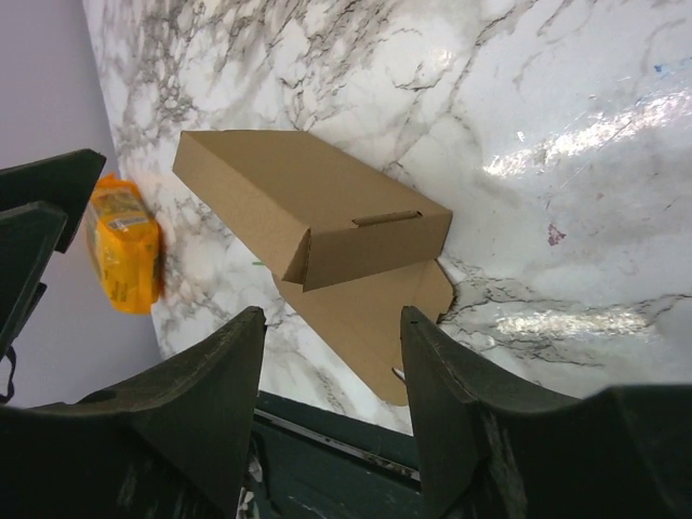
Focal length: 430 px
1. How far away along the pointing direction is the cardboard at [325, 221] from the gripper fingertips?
~36 mm
